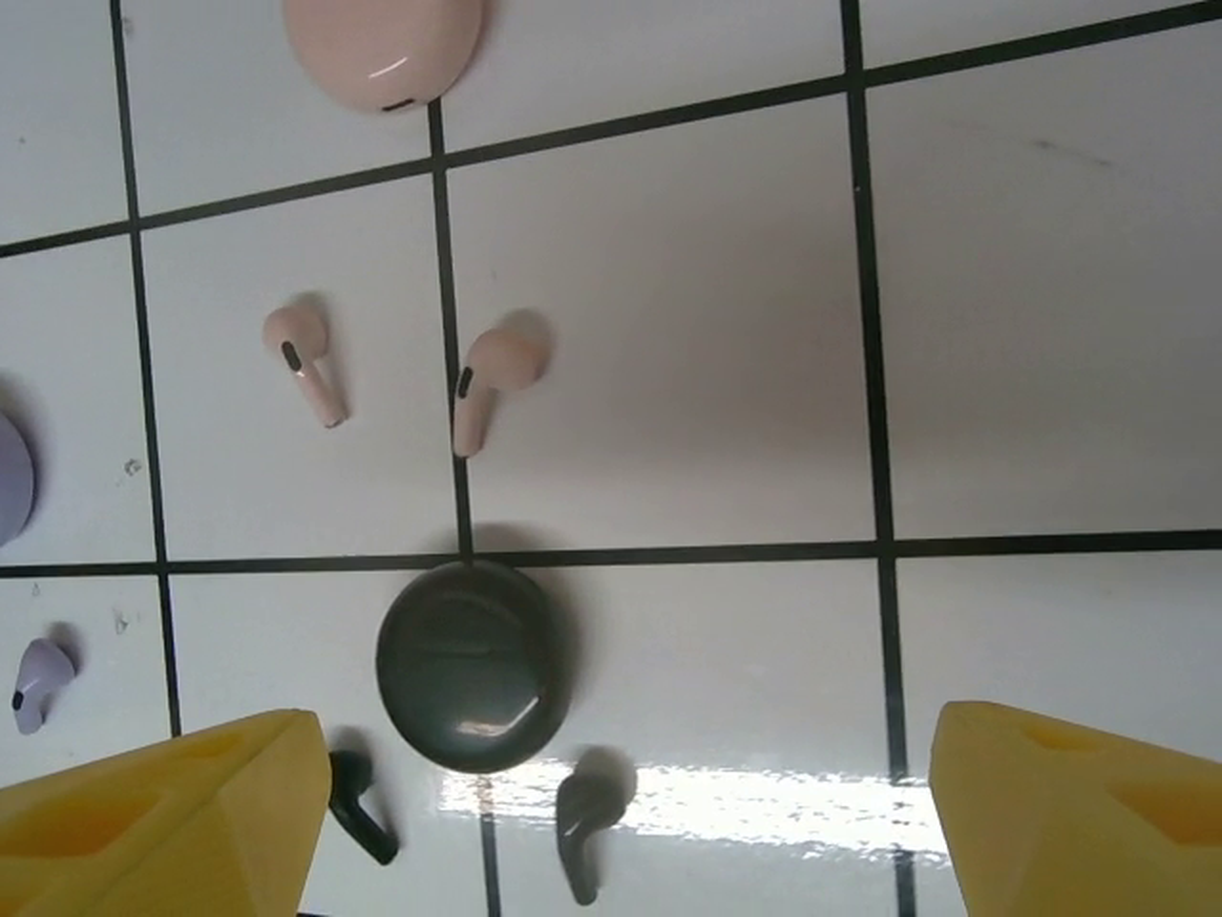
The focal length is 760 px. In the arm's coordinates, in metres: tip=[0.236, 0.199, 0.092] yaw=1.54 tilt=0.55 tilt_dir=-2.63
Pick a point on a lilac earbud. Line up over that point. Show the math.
Lilac earbud: pixel (48, 669)
Where the gripper would land: (734, 616)
Gap right in the image: about -0.203 m
Gap up in the image: about -0.022 m
Image right, in the arm's axes = (cos(yaw), sin(yaw)) = (cos(1.54), sin(1.54)) = (0.031, 1.000)
Image up, in the arm's axes = (-sin(yaw), cos(yaw)) = (-1.000, 0.031)
Move = gap right * image right + gap up * image up = -0.203 * (0.031, 1.000) + (-0.022) * (-1.000, 0.031) = (0.016, -0.204) m
Target = tip + move = (0.236, 0.199) + (0.016, -0.204) = (0.252, -0.005) m
Distance to move = sqrt(0.016^2 + (-0.204)^2) = 0.205 m
Already lined up (within 0.02 m)? 0.205 >= 0.02, so no
